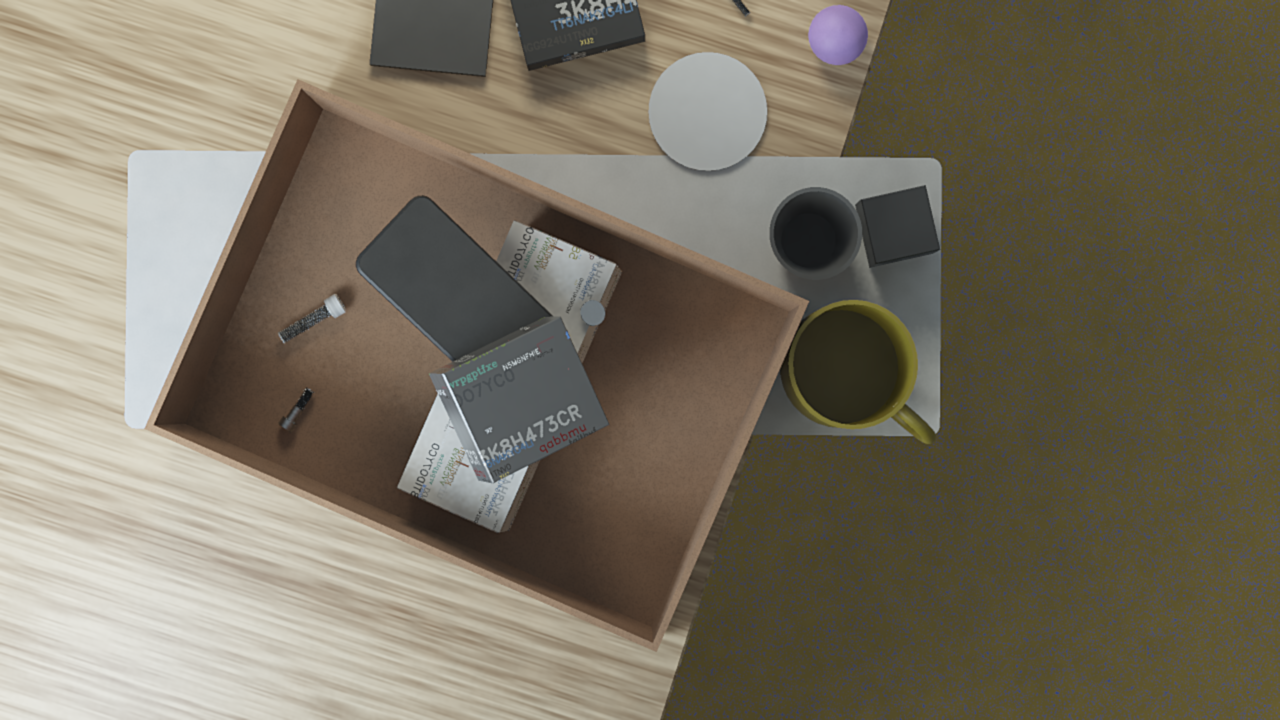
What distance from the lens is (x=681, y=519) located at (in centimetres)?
176.7

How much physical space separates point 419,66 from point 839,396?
0.389 m

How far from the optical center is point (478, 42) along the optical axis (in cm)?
176.8

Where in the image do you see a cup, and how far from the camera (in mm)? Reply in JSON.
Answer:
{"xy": [815, 233], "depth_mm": 1770}

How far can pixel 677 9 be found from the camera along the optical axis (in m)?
1.778

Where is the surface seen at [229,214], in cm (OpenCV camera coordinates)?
(-30.0, -10.6, 177.4)

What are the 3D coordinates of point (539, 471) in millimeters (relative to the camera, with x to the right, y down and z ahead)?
(-73, 81, 1768)

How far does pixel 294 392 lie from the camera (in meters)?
1.769

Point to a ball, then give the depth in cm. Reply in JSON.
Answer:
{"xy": [838, 35], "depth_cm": 173.5}

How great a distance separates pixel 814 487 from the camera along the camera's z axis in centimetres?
245.5

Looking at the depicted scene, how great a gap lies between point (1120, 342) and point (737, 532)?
43.3cm

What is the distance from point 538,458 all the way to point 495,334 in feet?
0.318

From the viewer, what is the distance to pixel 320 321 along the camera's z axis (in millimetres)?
1770

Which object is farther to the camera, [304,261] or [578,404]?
[304,261]

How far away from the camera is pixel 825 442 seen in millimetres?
2456

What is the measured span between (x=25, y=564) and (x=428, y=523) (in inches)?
11.62

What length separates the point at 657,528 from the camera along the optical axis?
1.767 metres

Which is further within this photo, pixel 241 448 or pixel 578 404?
pixel 241 448
